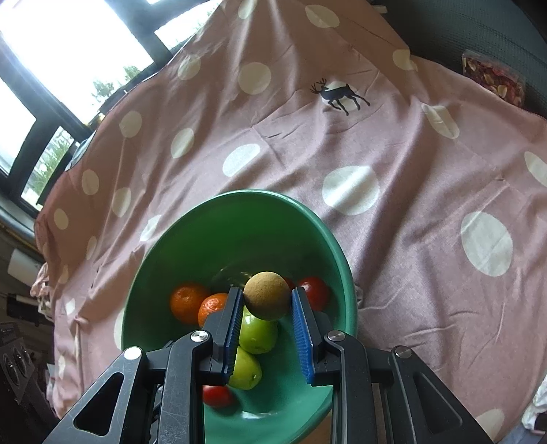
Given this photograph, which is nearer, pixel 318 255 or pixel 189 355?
pixel 189 355

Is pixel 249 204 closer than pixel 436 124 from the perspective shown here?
Yes

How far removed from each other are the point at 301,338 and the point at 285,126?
33.2 cm

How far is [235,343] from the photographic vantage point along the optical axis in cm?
8.1

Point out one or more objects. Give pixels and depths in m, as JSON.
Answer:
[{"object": "green bowl", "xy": [232, 195], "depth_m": 0.181}]

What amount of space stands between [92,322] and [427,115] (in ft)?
2.209

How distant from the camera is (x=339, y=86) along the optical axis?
32.0cm

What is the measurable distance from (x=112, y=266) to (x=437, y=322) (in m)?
0.484

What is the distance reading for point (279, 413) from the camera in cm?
13.0

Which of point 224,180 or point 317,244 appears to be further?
point 224,180

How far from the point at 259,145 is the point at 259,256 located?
0.639 ft

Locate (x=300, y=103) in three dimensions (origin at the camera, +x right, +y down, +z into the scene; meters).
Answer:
(0.046, -0.204, 0.350)

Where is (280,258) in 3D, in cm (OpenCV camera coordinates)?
(0.7, 3.3, 20.3)

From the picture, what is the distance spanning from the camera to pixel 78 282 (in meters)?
0.430

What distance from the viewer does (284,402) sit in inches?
5.37

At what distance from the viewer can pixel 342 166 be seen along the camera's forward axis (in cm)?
25.3

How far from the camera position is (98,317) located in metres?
0.307

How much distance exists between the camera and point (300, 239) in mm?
173
